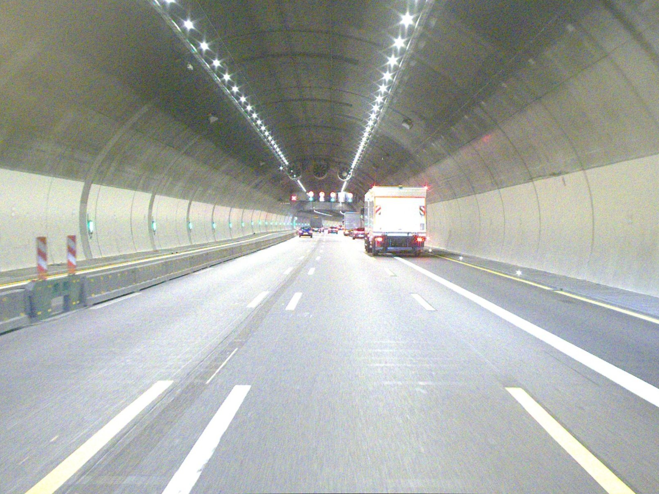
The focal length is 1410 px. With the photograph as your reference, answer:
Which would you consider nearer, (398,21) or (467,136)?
(398,21)

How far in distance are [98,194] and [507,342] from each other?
3860 centimetres

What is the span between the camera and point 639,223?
3367 cm

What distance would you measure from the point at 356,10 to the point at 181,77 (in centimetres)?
1119

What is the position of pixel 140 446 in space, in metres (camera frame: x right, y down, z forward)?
(-1.28, 1.34, 9.58)

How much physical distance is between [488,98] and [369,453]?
3897 centimetres

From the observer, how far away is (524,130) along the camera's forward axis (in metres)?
46.3

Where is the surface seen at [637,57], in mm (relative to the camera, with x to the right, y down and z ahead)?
(5955, -3641, 27202)

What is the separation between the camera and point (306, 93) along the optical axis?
237ft

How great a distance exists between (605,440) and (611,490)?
6.46ft

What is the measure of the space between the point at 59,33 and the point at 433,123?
33809mm

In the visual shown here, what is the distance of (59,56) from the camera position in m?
37.0

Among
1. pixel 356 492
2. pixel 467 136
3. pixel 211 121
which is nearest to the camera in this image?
pixel 356 492

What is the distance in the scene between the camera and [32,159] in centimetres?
4251

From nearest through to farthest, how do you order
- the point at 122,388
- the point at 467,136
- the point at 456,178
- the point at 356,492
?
the point at 356,492
the point at 122,388
the point at 467,136
the point at 456,178

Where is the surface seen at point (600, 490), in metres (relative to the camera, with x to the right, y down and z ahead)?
(1.59, 1.42, 8.29)

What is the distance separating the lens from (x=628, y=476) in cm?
876

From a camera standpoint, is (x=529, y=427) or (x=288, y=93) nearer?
(x=529, y=427)

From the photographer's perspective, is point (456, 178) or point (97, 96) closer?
point (97, 96)

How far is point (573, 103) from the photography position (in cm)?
3584

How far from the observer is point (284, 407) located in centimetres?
1189

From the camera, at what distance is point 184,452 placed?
9.54 meters

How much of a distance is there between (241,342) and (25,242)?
86.0 ft
